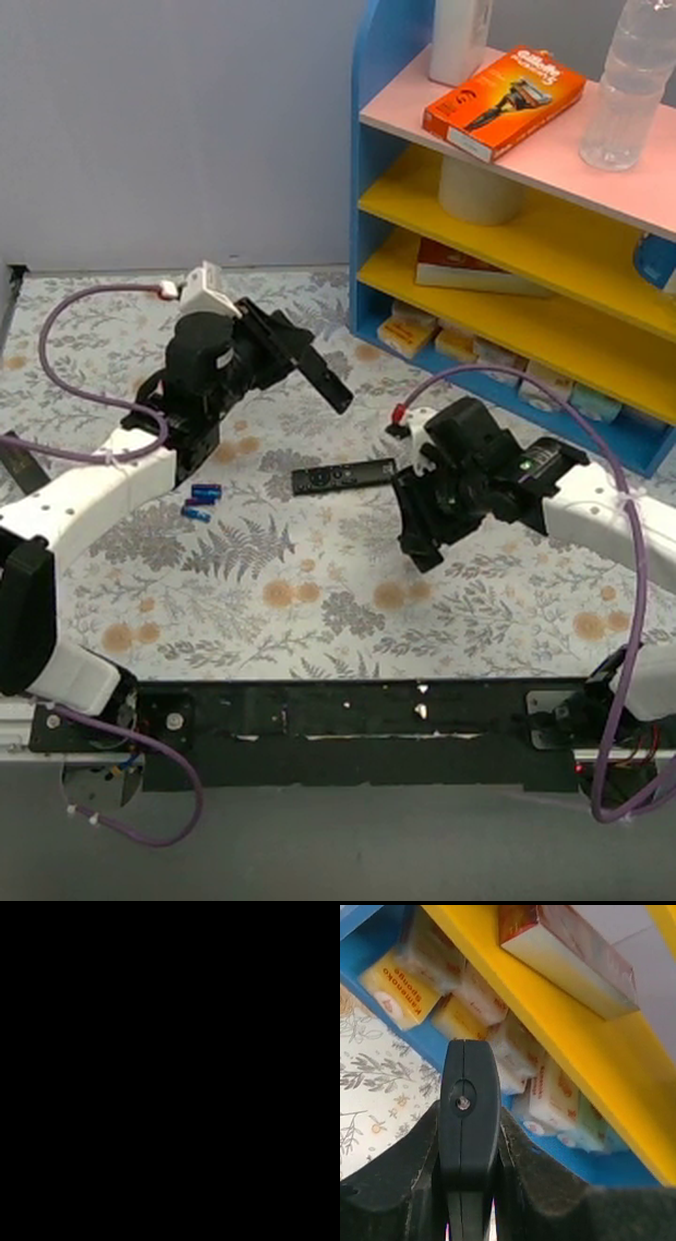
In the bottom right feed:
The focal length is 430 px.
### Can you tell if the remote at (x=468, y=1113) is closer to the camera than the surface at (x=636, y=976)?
Yes

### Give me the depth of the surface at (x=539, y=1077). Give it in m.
Roughly 0.518m

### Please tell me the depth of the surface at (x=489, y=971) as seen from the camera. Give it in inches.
Roughly 13.5in

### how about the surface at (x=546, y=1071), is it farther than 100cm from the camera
No

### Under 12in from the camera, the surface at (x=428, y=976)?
No

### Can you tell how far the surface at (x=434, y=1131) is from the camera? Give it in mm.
Roughly 112mm

